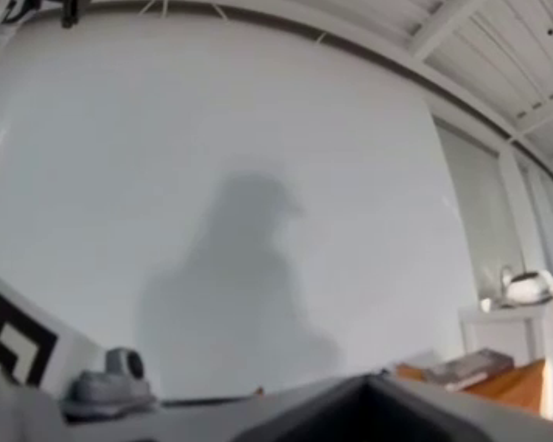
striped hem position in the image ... not in the image
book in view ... YES
